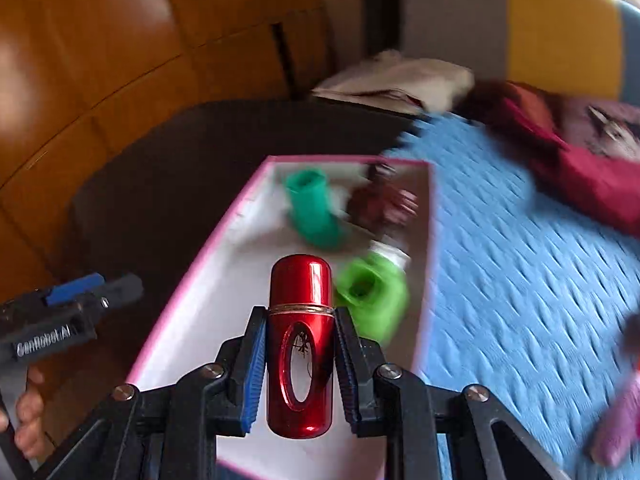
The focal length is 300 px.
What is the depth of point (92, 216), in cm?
50.5
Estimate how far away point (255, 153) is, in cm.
47.5
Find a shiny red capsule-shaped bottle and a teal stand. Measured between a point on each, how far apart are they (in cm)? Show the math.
Shiny red capsule-shaped bottle: at (301, 343), depth ≈ 10.3 cm
Teal stand: at (313, 209), depth ≈ 25.5 cm
Difference in the image plane ≈ 6.4 cm
Depth difference = 25.5 - 10.3 = 15.2 cm
Total distance = √(difference in the image plane² + depth difference²) = √(6.4² + 15.2²) = 16.5 cm
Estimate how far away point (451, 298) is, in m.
0.203
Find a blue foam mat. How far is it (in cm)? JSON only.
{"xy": [523, 286], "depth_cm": 19.0}
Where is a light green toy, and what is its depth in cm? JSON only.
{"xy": [371, 295], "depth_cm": 18.0}
